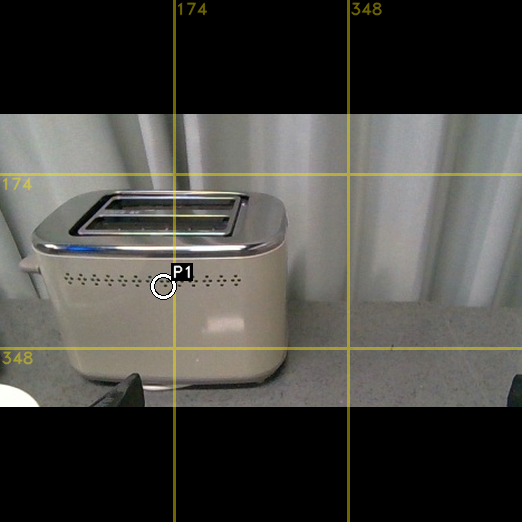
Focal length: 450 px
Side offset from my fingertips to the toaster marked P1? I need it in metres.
0.120 m to the left
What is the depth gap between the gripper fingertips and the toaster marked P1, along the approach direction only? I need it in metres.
0.290 m
